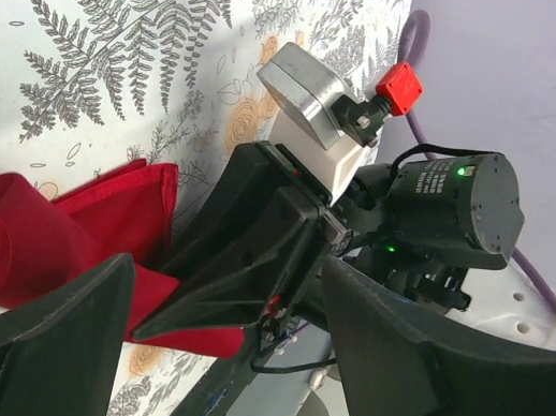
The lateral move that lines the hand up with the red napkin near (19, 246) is 0.07 m to the left.
